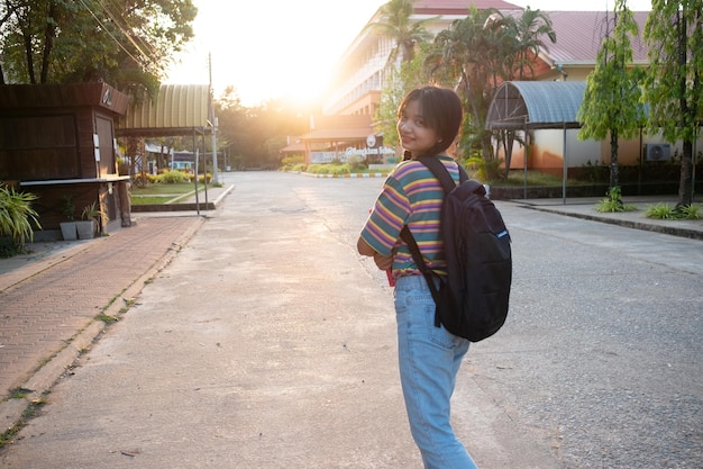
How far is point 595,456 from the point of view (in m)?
3.25

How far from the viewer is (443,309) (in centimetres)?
227

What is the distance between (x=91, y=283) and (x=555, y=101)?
52.2 feet

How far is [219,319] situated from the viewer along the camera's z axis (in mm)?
6270

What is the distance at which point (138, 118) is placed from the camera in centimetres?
1886

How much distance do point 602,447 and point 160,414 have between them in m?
2.57

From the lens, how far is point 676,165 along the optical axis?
22.0 metres

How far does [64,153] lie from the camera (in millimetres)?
12984

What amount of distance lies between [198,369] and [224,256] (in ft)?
19.1

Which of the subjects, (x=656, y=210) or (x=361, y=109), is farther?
(x=361, y=109)

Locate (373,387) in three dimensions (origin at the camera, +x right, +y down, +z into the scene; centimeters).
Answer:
(15, 103, 430)

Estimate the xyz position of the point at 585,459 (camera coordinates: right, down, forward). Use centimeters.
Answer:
(118, 113, 322)

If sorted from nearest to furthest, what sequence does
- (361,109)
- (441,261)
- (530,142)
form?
(441,261)
(530,142)
(361,109)

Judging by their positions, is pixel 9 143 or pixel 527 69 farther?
pixel 527 69

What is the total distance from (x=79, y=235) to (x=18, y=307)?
6541mm

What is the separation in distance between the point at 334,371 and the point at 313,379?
20 centimetres

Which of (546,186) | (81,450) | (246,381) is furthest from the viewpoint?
(546,186)

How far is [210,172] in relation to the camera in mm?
63875

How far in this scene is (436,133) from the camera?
236 centimetres

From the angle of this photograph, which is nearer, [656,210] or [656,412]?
[656,412]

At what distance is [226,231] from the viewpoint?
47.4 ft

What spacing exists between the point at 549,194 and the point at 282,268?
14737 mm

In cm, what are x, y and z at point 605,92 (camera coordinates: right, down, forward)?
(636, -354, 1597)
